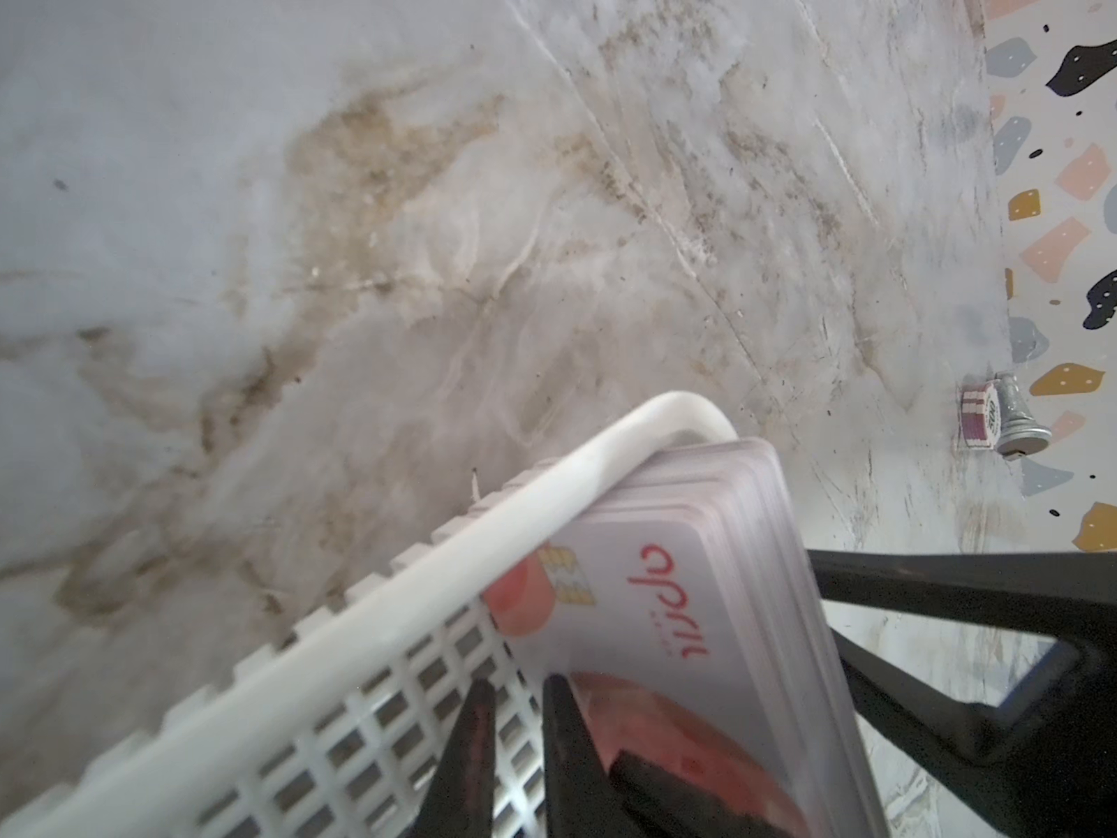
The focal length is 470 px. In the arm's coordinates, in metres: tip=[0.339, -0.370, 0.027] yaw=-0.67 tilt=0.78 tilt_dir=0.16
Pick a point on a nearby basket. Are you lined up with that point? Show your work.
Nearby basket: pixel (581, 465)
Going straight down, the gripper lands at: (480, 687)
Offset right in the image ≈ -0.008 m (measured in the arm's xy plane; from this camera angle, the point appears right of the landing spot)
Offset up in the image ≈ 0.044 m
Image right, in the arm's axes = (cos(yaw), sin(yaw)) = (cos(-0.67), sin(-0.67)) = (0.784, -0.621)
Image up, in the arm's axes = (-sin(yaw), cos(yaw)) = (0.621, 0.784)
Move = offset right × image right + offset up × image up = -0.008 × (0.784, -0.621) + 0.044 × (0.621, 0.784) = (0.021, 0.039) m
Goal = tip + move = (0.339, -0.370) + (0.021, 0.039) = (0.360, -0.331) m
Length of the move = √(0.021² + 0.039²) = 0.044 m
Lined up (within 0.02 m)? 0.044 ≥ 0.02, so no
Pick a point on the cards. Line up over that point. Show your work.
Cards: pixel (692, 603)
Going straight down, the gripper lands at: (480, 687)
Offset right in the image ≈ 0.004 m
Offset up in the image ≈ 0.026 m
Image right, in the arm's axes = (cos(yaw), sin(yaw)) = (cos(-0.67), sin(-0.67)) = (0.784, -0.621)
Image up, in the arm's axes = (-sin(yaw), cos(yaw)) = (0.621, 0.784)
Move = offset right × image right + offset up × image up = 0.004 × (0.784, -0.621) + 0.026 × (0.621, 0.784) = (0.019, 0.018) m
Goal = tip + move = (0.339, -0.370) + (0.019, 0.018) = (0.358, -0.352) m
Length of the move = √(0.019² + 0.018²) = 0.026 m
Lined up before moving (within 0.02 m)? 0.026 ≥ 0.02, so no
